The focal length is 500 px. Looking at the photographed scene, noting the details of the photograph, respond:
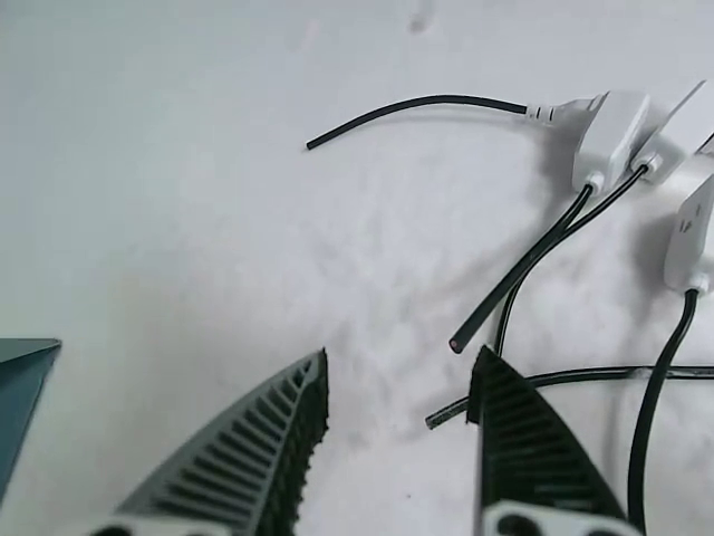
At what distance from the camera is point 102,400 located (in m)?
0.223

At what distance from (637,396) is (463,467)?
0.074 meters

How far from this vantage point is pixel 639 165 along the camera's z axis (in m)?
0.237

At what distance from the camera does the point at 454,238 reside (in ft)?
0.805

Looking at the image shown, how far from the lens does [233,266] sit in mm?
251

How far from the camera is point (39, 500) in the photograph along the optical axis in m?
0.204

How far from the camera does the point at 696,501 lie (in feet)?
0.586

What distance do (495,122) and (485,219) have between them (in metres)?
0.066

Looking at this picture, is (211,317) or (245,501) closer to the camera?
(245,501)

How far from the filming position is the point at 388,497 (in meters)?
0.191

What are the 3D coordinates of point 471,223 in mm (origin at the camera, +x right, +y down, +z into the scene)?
(56, -22, 249)

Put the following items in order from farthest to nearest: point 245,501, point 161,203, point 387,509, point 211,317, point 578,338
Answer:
point 161,203 > point 211,317 > point 578,338 > point 387,509 > point 245,501

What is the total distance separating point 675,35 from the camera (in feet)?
0.984

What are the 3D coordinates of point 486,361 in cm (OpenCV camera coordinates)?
(3.1, 2.3, 12.2)

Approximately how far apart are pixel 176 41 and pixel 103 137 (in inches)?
3.63

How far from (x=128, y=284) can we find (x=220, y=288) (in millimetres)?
48

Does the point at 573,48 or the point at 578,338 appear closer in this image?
the point at 578,338
